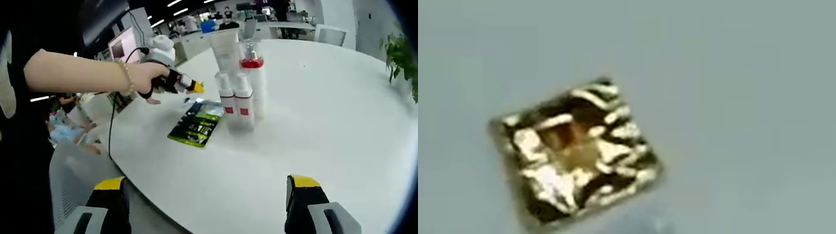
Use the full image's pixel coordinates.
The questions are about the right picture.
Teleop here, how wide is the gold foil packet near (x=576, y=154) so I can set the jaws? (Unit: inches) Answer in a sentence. It's about 2.4 inches across.
